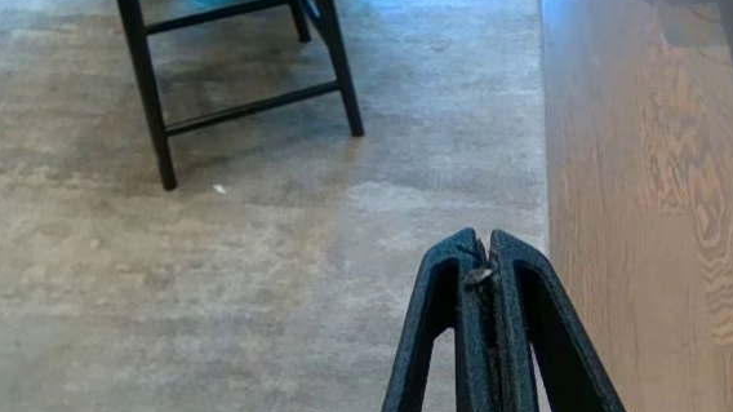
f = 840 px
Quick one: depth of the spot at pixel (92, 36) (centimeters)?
213 cm
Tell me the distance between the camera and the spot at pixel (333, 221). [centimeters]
163 cm
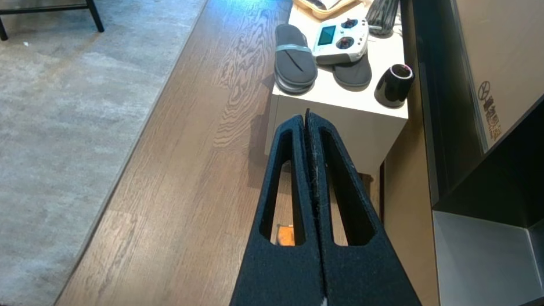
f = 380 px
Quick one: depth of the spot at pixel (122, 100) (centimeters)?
148 cm
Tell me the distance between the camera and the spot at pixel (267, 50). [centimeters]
176 cm
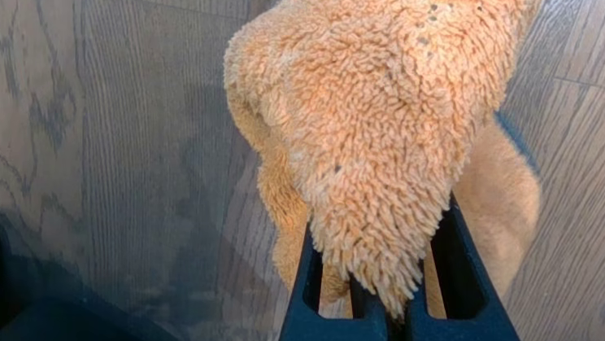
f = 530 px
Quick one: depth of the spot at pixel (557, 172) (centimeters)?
46 cm
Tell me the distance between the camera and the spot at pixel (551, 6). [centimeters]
40 cm
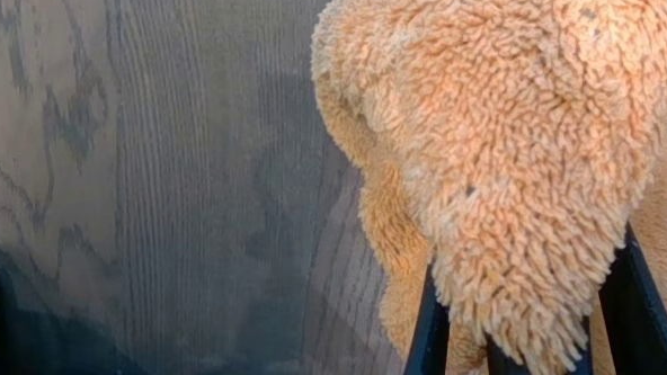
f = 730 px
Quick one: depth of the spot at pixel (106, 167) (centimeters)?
50 cm
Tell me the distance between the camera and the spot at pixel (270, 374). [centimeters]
55 cm
